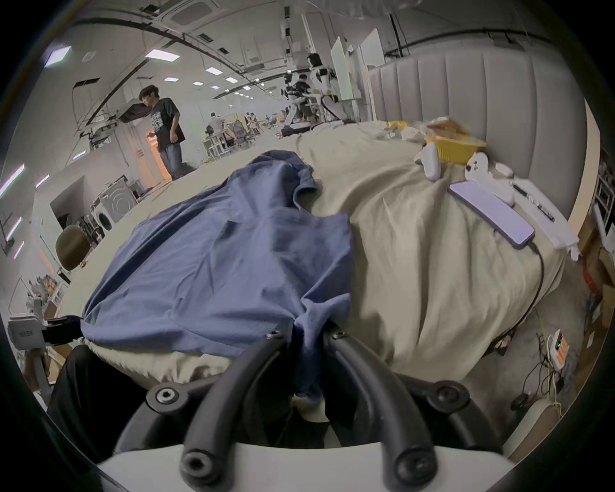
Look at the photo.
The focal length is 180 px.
Prompt: If I drew a straight line from the surface at (247, 170) to the surface at (209, 332), how long would it be? Roughly is fine.
Response: ~37cm

Prompt: The surface at (243, 235) and the surface at (425, 270): distance? Roughly is fine.
Response: ~21cm

Prompt: the depth at the surface at (209, 332)? Roughly is fine.
Response: ~13cm

Prompt: whether the surface at (425, 270) is farther from the viewer than the surface at (454, 297)
(yes/no)
Response: Yes

Prompt: the depth at the surface at (243, 235)? Roughly is fine.
Response: ~22cm

